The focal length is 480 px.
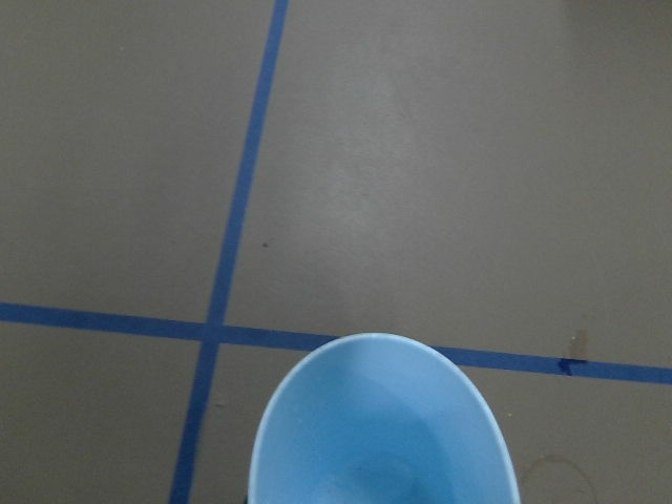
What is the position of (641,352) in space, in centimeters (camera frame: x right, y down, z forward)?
(16.7, 5.6, 26.4)

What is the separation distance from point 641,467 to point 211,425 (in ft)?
0.706

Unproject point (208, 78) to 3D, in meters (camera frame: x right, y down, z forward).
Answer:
(-0.090, -0.121, 0.341)

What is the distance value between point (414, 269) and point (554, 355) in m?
0.089

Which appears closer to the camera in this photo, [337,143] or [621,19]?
[337,143]

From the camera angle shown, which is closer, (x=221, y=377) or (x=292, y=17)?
(x=221, y=377)

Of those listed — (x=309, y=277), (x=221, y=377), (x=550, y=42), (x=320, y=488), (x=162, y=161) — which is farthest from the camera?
(x=550, y=42)

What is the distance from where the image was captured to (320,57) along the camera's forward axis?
0.352m

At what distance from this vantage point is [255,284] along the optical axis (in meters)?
0.277

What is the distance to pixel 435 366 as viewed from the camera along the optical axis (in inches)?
5.96

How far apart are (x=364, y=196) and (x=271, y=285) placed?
8.1cm

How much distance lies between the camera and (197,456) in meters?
0.238

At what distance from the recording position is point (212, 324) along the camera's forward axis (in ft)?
0.873

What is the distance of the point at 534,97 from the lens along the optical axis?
340 millimetres

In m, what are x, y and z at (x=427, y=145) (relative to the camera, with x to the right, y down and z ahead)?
(0.061, -0.069, 0.321)

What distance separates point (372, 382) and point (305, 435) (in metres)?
0.029

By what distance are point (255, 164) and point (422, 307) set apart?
13.9 cm

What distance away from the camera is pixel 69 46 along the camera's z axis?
353 mm

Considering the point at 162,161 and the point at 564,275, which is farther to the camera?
the point at 162,161

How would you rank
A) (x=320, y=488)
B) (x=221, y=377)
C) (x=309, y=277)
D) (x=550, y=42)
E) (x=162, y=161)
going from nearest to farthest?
(x=320, y=488) < (x=221, y=377) < (x=309, y=277) < (x=162, y=161) < (x=550, y=42)

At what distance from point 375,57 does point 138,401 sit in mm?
275

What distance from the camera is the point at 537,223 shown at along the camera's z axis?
29.7 cm

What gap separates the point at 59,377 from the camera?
0.830ft
